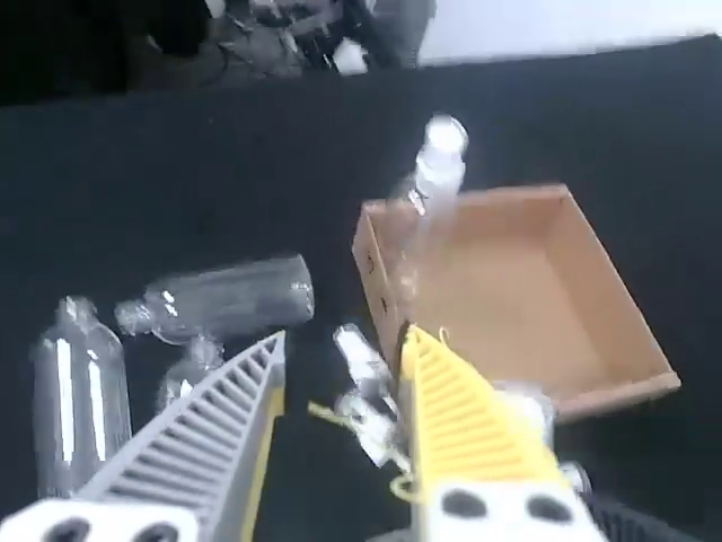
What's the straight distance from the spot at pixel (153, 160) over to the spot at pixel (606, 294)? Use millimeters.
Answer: 346 mm.
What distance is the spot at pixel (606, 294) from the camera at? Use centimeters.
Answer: 35.1 cm.
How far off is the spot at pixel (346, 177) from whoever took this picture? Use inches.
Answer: 16.3 in.
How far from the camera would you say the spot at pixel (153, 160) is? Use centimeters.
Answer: 40.1 cm.
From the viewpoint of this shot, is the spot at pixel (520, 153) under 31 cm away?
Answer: No.
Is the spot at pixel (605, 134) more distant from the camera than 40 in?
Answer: No.
